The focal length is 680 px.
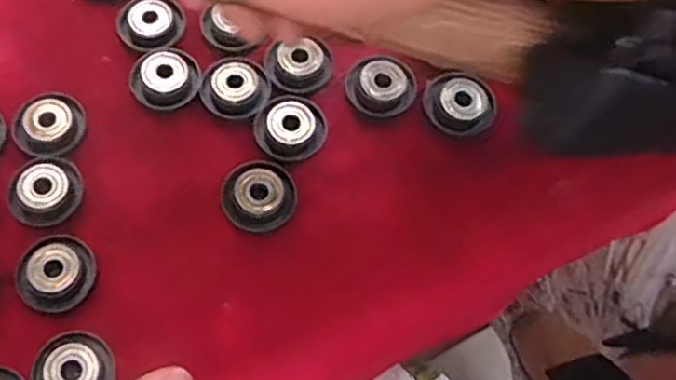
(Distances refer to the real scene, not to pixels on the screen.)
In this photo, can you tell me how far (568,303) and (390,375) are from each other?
299 millimetres

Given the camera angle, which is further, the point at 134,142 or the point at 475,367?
the point at 475,367

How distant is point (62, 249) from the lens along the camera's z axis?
282 millimetres

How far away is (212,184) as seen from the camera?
304 mm

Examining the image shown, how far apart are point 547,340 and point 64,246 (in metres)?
0.65

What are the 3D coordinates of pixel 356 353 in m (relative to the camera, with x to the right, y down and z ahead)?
(0.007, 0.070, 0.296)

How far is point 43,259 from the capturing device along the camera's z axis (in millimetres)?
277

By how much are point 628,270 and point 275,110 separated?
1.096 feet

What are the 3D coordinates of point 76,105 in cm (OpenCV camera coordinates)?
(-12.4, -4.0, 31.2)

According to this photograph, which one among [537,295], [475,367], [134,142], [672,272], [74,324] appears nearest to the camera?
[74,324]

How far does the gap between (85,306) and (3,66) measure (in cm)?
13.2

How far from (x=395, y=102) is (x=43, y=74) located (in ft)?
0.56

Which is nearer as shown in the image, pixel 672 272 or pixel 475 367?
pixel 672 272

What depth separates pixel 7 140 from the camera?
30.3 cm

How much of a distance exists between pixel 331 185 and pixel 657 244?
0.30 m

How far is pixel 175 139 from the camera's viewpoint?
31.1 cm

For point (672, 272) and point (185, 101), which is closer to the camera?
point (185, 101)

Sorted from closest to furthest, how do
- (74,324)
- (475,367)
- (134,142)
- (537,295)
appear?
(74,324)
(134,142)
(537,295)
(475,367)

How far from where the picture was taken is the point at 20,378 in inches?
10.30

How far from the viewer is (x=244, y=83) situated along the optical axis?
31.9 cm

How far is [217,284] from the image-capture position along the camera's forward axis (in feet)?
0.95

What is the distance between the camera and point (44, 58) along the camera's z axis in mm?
324

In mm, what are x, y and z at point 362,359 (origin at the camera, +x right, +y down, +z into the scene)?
(9, 73, 297)
